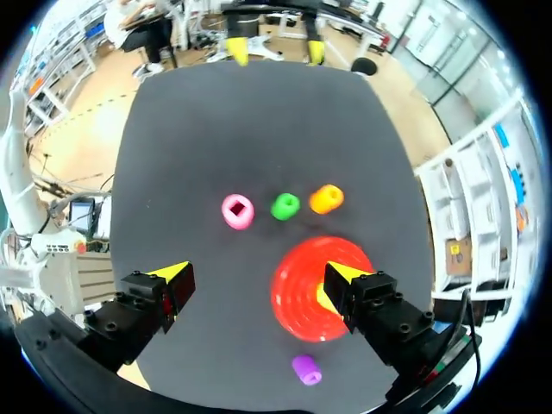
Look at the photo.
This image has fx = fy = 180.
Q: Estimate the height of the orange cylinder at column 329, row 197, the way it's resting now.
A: Its top is 50 mm up.
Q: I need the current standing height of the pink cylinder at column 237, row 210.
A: I'd say 51 mm.
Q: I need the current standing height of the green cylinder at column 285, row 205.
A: It's 51 mm tall.
